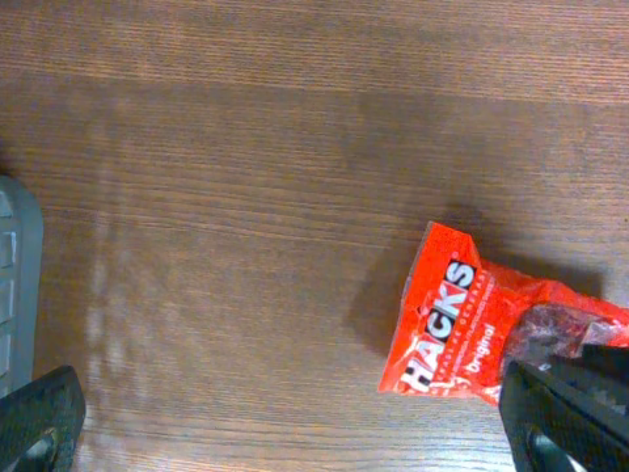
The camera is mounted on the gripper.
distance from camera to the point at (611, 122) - 0.285 metres.
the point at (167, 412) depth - 0.316 metres.
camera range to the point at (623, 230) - 0.291 metres.
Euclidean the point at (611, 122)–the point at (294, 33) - 0.217 metres.
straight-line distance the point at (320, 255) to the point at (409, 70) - 0.138 metres.
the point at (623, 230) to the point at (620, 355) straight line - 0.110 metres.
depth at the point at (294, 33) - 0.286 metres.
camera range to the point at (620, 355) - 0.219 metres.
